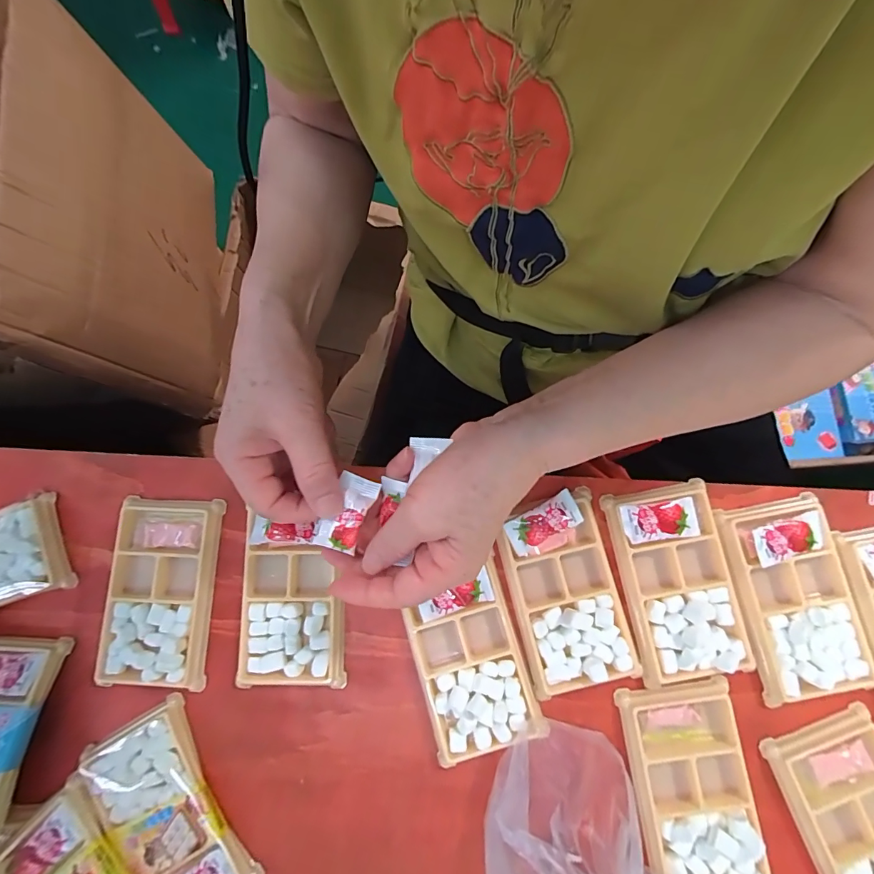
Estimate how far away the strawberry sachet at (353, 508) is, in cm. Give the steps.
Endpoints: (359, 475), (328, 549)
Real size ≈ 4.9 cm
Size in pixels = sqrt((359 - 328)^2 + (549 - 475)^2) = 80 px
Focal length ≈ 430 px
Depth = focal length * real size / size in pixels = 430 * 4.9 / 80 = 26.3 cm
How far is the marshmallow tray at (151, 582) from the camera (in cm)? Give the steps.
Endpoints: (171, 499), (149, 686)
Real size ≈ 14.3 cm
Size in pixels = sqrt((171 - 149)^2 + (686 - 499)^2) = 188 px
Depth = focal length * real size / size in pixels = 430 * 14.3 / 188 = 32.7 cm
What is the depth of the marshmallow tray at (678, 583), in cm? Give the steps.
Endpoints: (654, 489), (701, 678)
Real size ≈ 14.2 cm
Size in pixels = sqrt((701 - 654)^2 + (678 - 489)^2) = 195 px
Depth = focal length * real size / size in pixels = 430 * 14.2 / 195 = 31.3 cm
